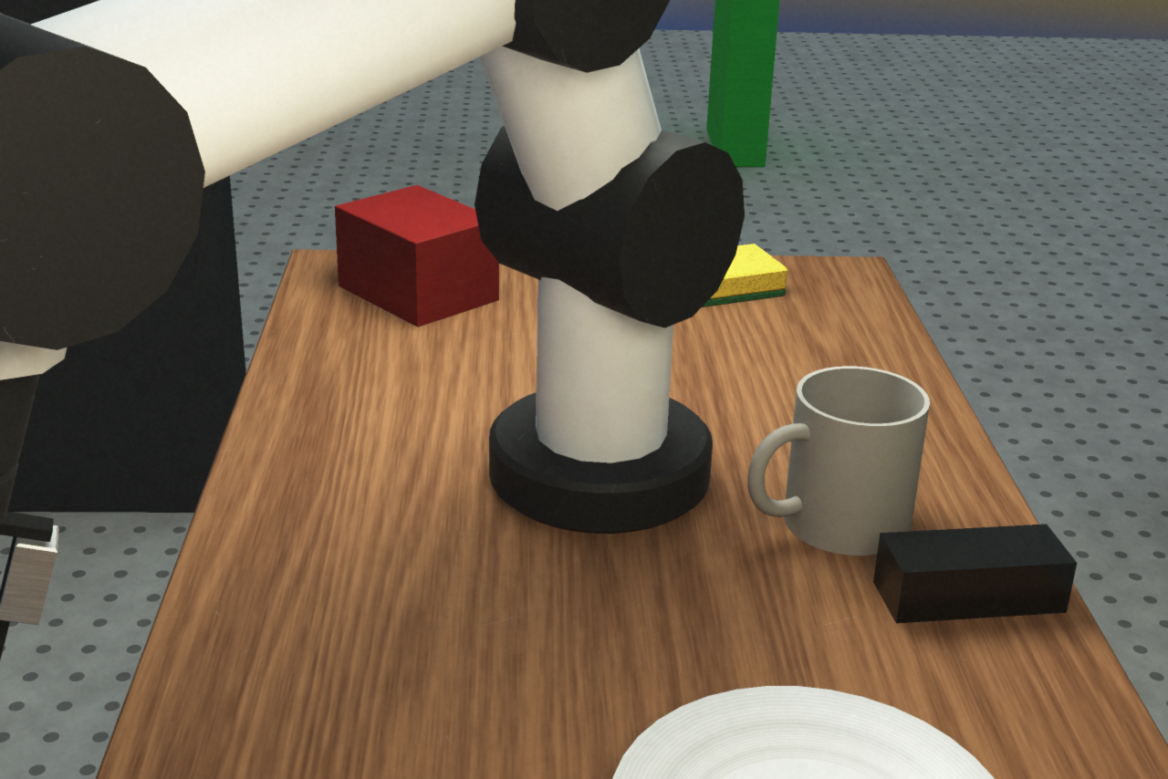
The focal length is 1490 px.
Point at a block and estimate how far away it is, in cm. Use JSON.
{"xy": [974, 573], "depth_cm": 82.8}
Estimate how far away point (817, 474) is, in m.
0.885
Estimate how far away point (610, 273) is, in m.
0.828
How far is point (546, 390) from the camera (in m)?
0.919
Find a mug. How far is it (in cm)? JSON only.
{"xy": [848, 459], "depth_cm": 87.0}
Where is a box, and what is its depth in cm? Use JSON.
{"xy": [414, 254], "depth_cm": 114.6}
